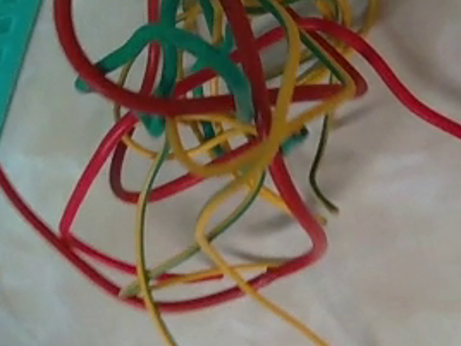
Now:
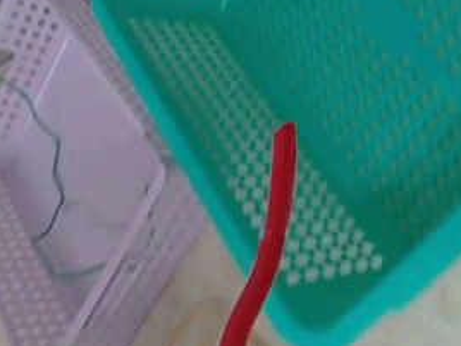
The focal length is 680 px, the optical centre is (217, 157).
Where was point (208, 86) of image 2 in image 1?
out of view
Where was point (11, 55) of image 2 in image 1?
out of view
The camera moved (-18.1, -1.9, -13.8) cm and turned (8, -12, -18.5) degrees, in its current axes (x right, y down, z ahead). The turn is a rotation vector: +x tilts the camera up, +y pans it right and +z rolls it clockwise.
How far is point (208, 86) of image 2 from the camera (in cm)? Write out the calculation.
In image 1: out of view, so can't triangulate
Estimated depth ≈ 48.6 cm
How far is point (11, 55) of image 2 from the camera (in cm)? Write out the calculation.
In image 1: out of view, so can't triangulate
Estimated depth ≈ 72.7 cm
